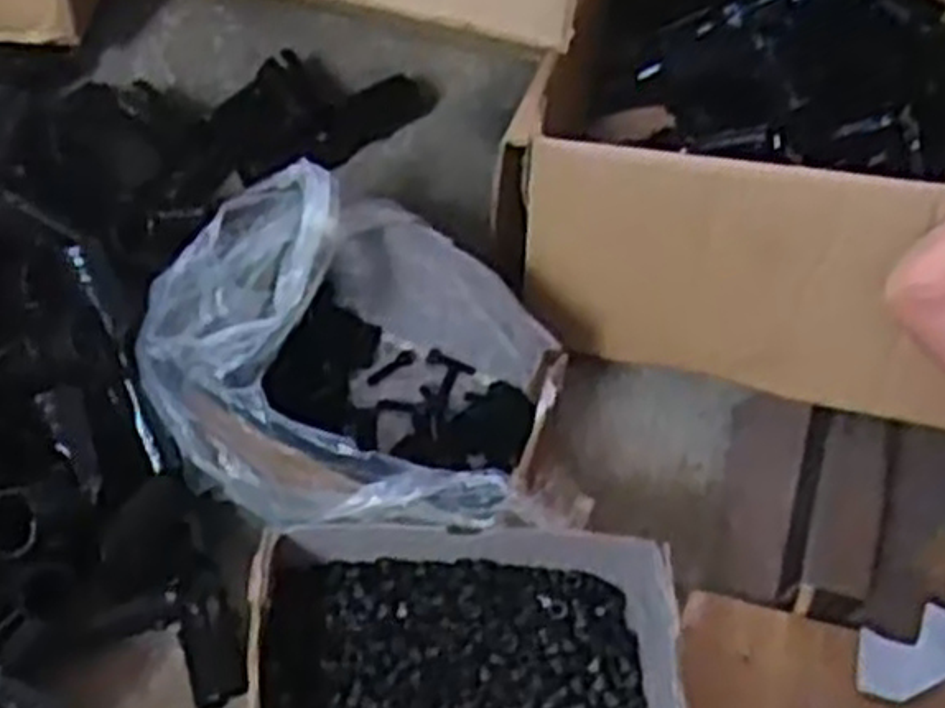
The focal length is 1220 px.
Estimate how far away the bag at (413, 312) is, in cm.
69.1
